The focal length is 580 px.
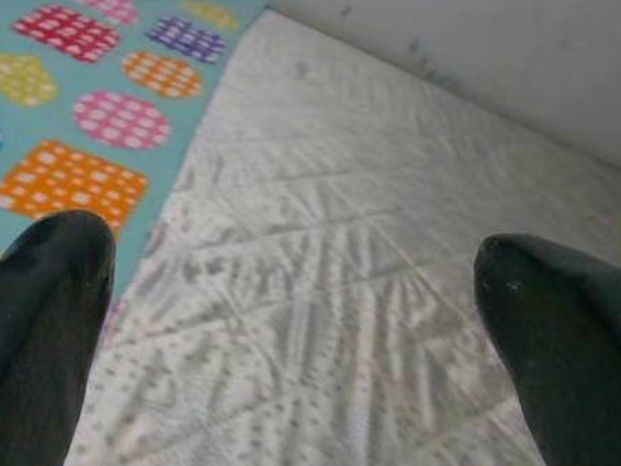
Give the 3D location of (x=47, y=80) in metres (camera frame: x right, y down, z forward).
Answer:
(-0.344, -0.198, 0.711)

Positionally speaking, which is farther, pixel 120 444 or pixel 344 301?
pixel 344 301

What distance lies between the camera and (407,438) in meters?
0.537

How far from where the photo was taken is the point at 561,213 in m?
1.123

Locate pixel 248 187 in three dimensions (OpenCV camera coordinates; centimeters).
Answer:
(-8.0, -5.7, 72.9)

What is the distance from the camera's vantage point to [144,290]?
1.735ft

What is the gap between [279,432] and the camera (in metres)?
0.479

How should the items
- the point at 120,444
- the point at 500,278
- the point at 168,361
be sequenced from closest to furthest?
the point at 500,278
the point at 120,444
the point at 168,361

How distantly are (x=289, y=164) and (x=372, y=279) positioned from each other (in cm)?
22.2

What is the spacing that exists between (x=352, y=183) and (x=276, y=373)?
39.6 cm

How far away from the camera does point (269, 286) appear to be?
0.609 meters

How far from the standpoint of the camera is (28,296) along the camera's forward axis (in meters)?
0.068

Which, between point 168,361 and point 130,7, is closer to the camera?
point 168,361

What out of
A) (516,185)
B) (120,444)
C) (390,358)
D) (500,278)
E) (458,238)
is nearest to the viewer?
(500,278)

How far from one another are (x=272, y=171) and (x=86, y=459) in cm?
47.5

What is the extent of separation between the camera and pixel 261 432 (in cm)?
47.2

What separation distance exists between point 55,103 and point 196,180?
0.671ft

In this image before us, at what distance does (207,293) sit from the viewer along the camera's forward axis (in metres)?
0.561

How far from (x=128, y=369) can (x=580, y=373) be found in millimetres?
435

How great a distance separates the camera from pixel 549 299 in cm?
8.3

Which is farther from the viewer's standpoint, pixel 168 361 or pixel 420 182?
pixel 420 182

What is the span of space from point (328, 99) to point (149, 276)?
614mm

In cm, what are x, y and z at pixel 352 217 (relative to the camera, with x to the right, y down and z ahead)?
(5.6, -2.1, 78.2)
